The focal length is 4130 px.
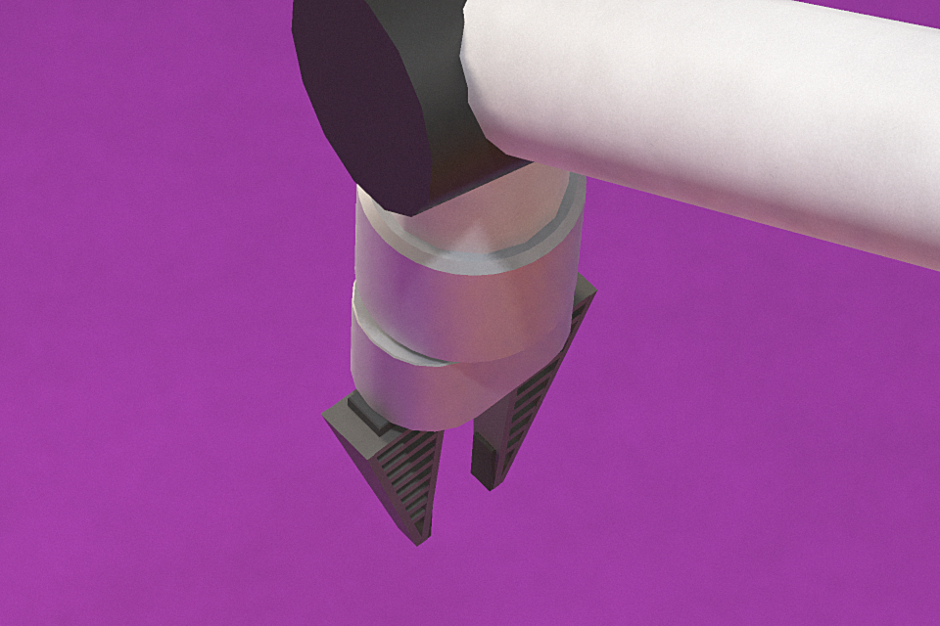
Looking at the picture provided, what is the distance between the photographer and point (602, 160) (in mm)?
1162

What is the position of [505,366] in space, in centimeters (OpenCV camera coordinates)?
(1.2, 1.8, 136.3)

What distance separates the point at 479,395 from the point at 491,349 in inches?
1.51

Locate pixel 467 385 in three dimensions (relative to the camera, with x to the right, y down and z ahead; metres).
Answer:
(-0.001, 0.024, 1.354)

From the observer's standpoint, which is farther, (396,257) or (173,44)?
(173,44)

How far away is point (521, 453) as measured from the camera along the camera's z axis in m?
2.607

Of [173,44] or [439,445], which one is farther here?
[173,44]

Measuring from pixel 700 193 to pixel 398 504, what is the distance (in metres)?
0.327

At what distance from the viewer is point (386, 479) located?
1.399 metres

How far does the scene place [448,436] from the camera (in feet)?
8.606

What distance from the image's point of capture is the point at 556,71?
1164 millimetres

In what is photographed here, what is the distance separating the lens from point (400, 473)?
4.613 feet

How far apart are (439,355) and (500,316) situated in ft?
0.099

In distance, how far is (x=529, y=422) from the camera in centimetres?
146.2

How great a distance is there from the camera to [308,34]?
1249 mm

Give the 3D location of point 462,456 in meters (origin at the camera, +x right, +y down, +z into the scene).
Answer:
(-0.005, 0.091, 2.608)

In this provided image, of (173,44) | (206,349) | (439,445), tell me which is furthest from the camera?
(173,44)

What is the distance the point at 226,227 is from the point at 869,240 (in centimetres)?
175.2

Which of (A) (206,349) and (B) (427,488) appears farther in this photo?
(A) (206,349)

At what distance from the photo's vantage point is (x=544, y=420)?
8.630ft

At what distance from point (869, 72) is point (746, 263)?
1680 mm

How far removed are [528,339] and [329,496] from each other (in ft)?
4.139

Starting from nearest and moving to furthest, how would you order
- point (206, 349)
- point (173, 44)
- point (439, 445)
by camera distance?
point (439, 445) < point (206, 349) < point (173, 44)
